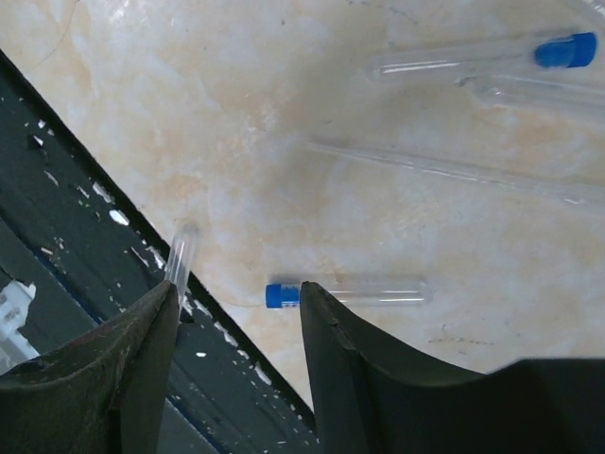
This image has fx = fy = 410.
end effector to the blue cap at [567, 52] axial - 7.0 centimeters
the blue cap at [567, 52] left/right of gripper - Right
